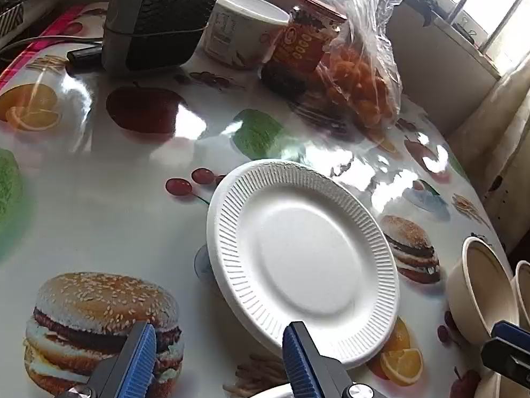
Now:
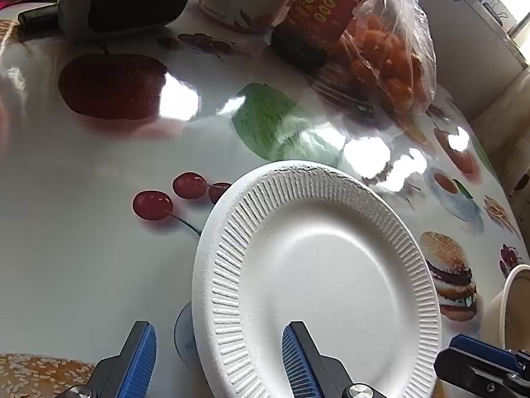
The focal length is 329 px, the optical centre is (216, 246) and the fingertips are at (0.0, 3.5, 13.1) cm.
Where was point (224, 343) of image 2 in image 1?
[231, 272]
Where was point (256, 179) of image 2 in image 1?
[244, 170]
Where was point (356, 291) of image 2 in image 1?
[323, 248]
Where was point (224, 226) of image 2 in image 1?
[224, 199]
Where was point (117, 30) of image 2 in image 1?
[145, 69]
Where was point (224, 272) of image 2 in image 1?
[225, 229]
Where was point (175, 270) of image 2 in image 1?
[195, 225]
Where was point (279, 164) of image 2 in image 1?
[262, 161]
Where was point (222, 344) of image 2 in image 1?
[230, 273]
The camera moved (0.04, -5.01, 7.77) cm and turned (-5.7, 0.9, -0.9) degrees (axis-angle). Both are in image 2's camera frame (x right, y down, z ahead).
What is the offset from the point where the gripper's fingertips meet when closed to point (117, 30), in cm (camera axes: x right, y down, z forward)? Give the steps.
In image 1: (145, 69)
Lens distortion: too large to triangulate
Estimated depth ≈ 20.5 cm
Right of the camera ≈ -7.6 cm
Down from the camera ≈ -16.7 cm
Offset = (right, down, depth) − fingertips = (-7.6, -16.7, 20.5) − (0.0, 3.5, 13.1) = (-7.6, -20.2, 7.4) cm
Is that point where the fingertips would close? no
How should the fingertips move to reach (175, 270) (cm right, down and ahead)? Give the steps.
In image 1: (195, 225)
Lens distortion: small
Without the rotation = (195, 225) rotated by (5.7, -0.9, 0.9) degrees = (190, 191)
Disparity in y = 191 − 270 = -79 px
Pixels from centre = 191 − 246 = -55 px
Depth = (focal length × move down − pixels from centre × move ahead) ÷ disparity = (329 × (-5.01) − (-55) × 7.77) ÷ (-79) = (-1648.29 − (-427.35)) ÷ (-79) = -1220.94 ÷ (-79) = 15.5 cm
Right of the camera = (x − centre x) × depth ÷ focal length = (175 − 216) × 15.5 ÷ 329 = -1.9 cm
Down from the camera = (y − centre y) × depth ÷ focal length = (270 − 246) × 15.5 ÷ 329 = 1.1 cm
Offset = (right, down, depth) − fingertips = (-1.9, 1.1, 15.5) − (0.0, 3.5, 13.1) = (-1.9, -2.4, 2.4) cm
Is that point where the fingertips would close? no
